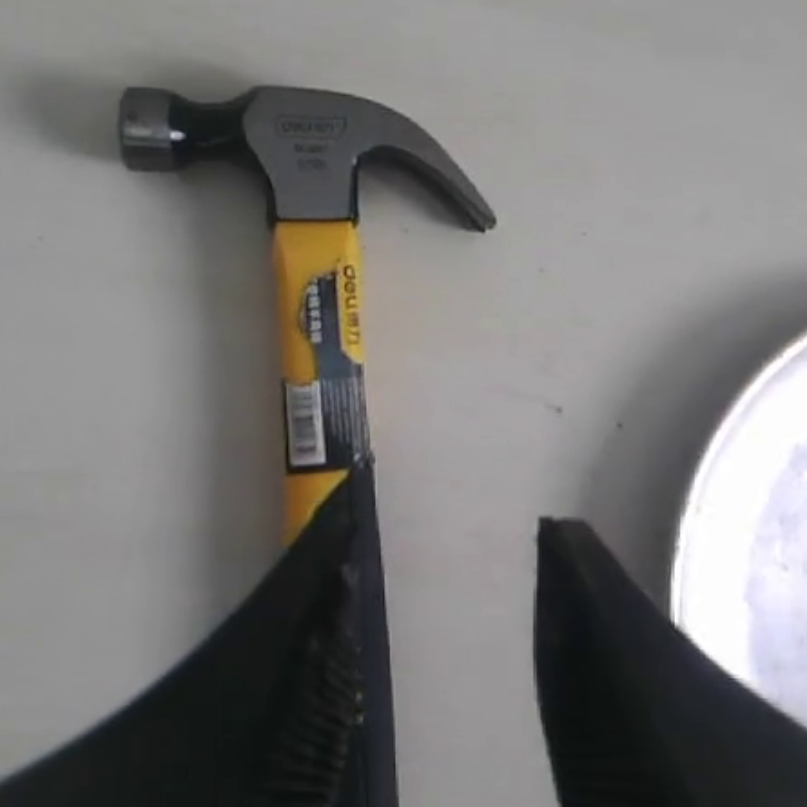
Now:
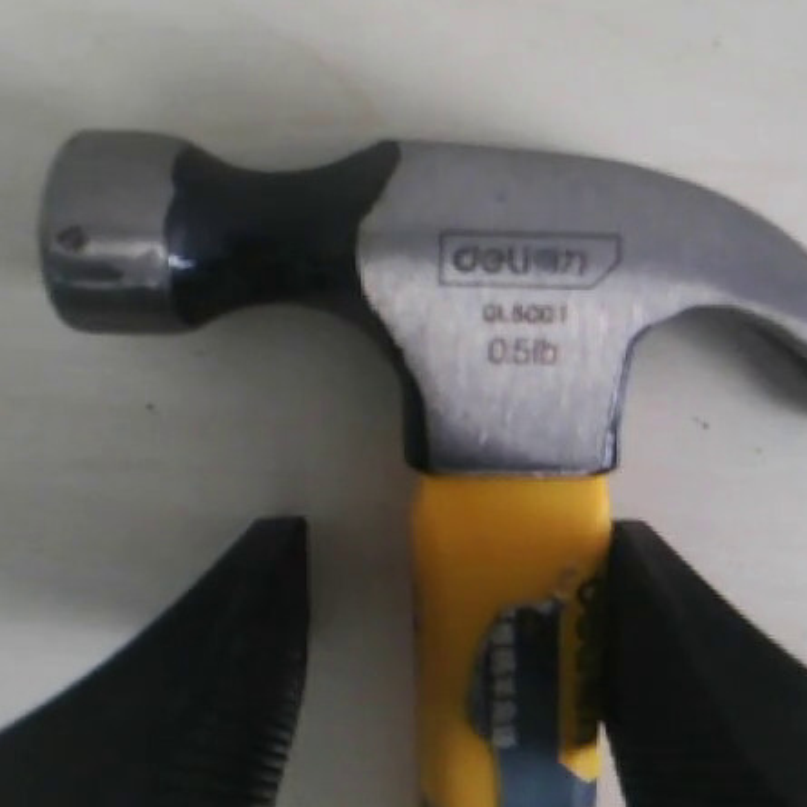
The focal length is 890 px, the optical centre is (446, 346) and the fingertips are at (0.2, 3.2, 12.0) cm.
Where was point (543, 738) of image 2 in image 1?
[333, 338]
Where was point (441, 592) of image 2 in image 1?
[285, 273]
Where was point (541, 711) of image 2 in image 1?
[331, 324]
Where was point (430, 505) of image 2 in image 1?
[279, 235]
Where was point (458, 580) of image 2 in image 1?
[291, 266]
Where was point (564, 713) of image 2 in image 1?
[342, 327]
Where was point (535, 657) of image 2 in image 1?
[327, 299]
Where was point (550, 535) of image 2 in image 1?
[329, 244]
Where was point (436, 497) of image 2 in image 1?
[280, 231]
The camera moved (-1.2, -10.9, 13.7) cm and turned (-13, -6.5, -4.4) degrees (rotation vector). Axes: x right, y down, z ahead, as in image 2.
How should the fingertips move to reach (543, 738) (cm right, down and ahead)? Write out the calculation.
Match in image 1: (333, 338)
Lens distortion: small
Corrected for the turn = (333, 338) rotated by (13, 6.5, 4.4) degrees = (442, 128)
Shift in y = 128 - 738 = -610 px
Pixels from centre = 128 - 346 = -218 px
Depth = (focal length · move down - pixels from centre · move ahead) / shift = (890 · (-10.9) - (-218) · 13.7) / (-610) = (-9701 - (-2986.6)) / (-610) = -6714.4 / (-610) = 11.0 cm
Right of the camera = (x - centre x) · depth / focal length = (543 - 446) · 11.0 / 890 = 1.2 cm
Down from the camera = (y - centre y) · depth / focal length = (738 - 346) · 11.0 / 890 = 4.8 cm
Offset = (right, down, depth) - fingertips = (1.2, 4.8, 11.0) - (0.2, 3.2, 12.0) = (1.0, 1.6, -1.0) cm
Between the fingers? maybe
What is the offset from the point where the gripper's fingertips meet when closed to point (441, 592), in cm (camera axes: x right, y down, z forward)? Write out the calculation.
Match in image 1: (285, 273)
Lens distortion: small
Corrected for the turn = (285, 273) rotated by (13, 6.5, 4.4) degrees = (397, 56)
Shift in y = 56 - 592 = -536 px
Pixels from centre = 56 - 346 = -290 px
Depth = (focal length · move down - pixels from centre · move ahead) / shift = (890 · (-10.9) - (-290) · 13.7) / (-536) = (-9701 - (-3973)) / (-536) = -5728 / (-536) = 10.7 cm
Right of the camera = (x - centre x) · depth / focal length = (441 - 446) · 10.7 / 890 = -0.1 cm
Down from the camera = (y - centre y) · depth / focal length = (592 - 346) · 10.7 / 890 = 3.0 cm
Offset = (right, down, depth) - fingertips = (-0.1, 3.0, 10.7) - (0.2, 3.2, 12.0) = (-0.3, -0.2, -1.3) cm
Between the fingers? yes
